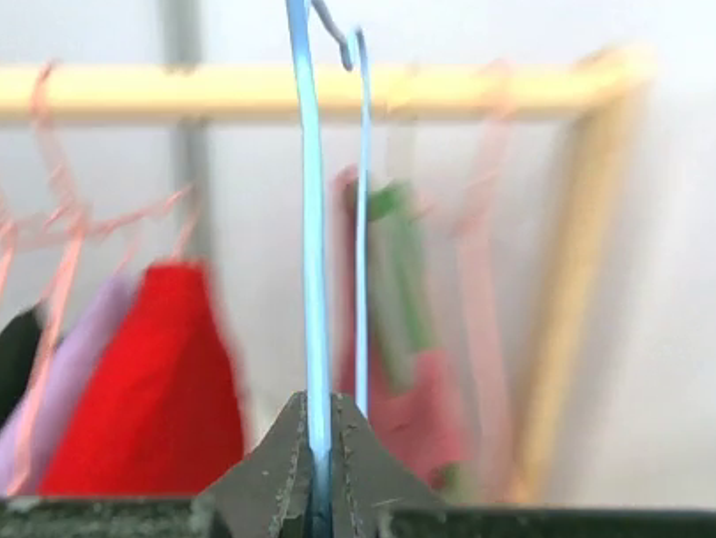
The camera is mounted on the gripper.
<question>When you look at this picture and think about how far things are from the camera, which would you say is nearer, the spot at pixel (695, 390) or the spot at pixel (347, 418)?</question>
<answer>spot at pixel (347, 418)</answer>
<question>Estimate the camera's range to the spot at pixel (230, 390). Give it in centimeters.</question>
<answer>62.9</answer>
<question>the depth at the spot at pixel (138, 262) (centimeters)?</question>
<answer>91.0</answer>
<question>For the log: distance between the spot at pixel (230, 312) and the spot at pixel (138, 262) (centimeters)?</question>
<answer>16.4</answer>
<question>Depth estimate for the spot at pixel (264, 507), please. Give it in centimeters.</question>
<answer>7.6</answer>
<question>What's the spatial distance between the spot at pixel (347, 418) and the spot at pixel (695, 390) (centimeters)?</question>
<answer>55.0</answer>
